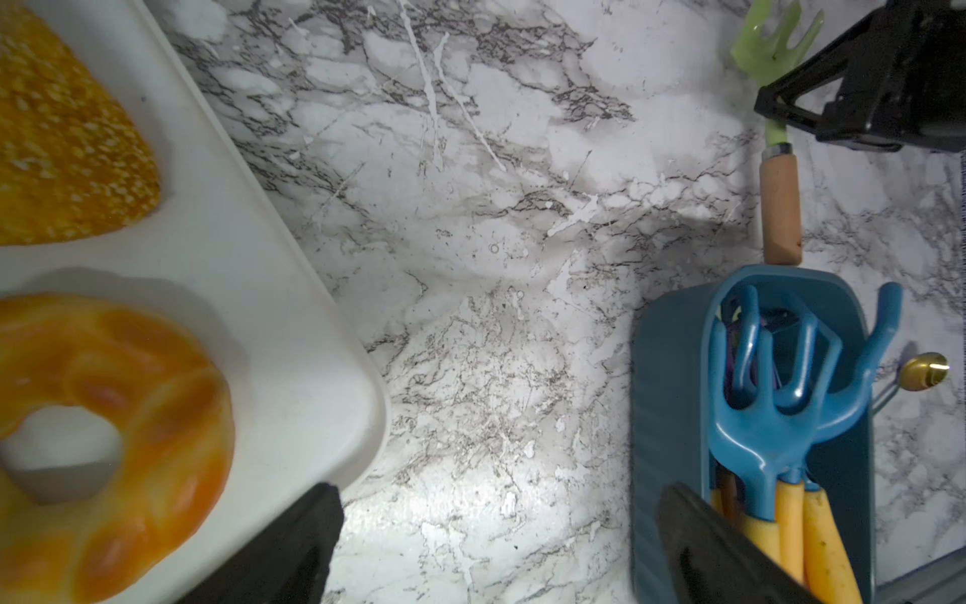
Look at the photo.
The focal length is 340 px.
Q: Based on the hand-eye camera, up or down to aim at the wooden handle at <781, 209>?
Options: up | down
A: up
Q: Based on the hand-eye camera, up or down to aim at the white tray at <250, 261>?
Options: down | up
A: up
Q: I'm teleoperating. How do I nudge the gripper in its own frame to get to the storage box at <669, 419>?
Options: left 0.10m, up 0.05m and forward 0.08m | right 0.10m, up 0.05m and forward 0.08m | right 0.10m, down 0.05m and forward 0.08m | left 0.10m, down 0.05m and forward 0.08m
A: right 0.10m, down 0.05m and forward 0.08m
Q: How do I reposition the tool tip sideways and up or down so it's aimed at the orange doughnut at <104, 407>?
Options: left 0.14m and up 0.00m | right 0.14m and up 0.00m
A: left 0.14m and up 0.00m
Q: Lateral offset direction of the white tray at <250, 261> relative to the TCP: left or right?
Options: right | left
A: left
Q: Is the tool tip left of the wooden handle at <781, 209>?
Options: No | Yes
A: Yes
